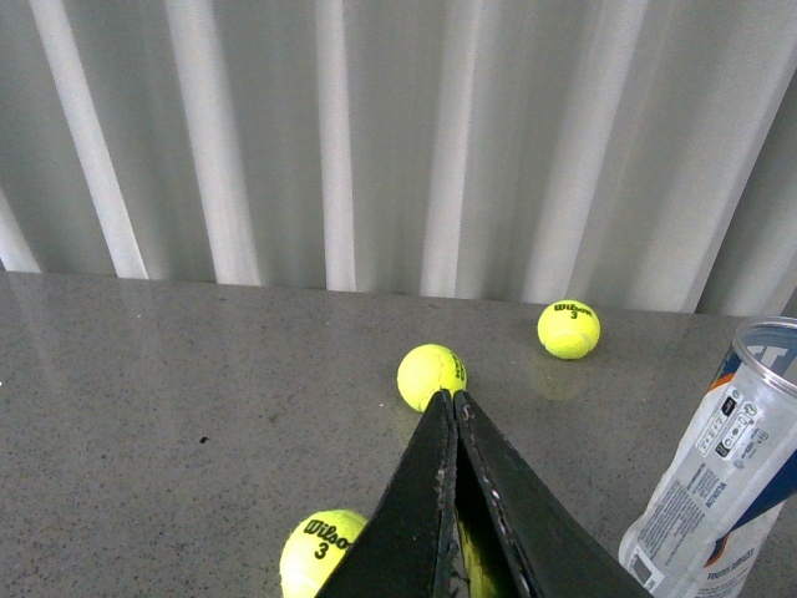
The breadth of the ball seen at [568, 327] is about 7 cm.
